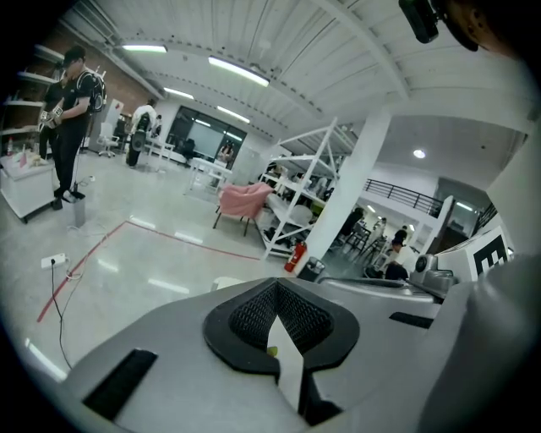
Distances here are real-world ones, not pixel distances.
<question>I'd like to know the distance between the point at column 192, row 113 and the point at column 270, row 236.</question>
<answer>5.84 m</answer>
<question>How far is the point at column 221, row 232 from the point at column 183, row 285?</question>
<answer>0.97 m</answer>
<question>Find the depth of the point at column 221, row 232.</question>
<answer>1.70 m</answer>
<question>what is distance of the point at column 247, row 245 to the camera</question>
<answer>1.71 m</answer>
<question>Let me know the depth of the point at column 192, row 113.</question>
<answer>3.82 m</answer>
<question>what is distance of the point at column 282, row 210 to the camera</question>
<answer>1.96 m</answer>
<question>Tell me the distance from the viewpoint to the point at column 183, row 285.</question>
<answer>0.78 m</answer>
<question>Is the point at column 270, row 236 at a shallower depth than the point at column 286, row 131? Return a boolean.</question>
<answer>true</answer>
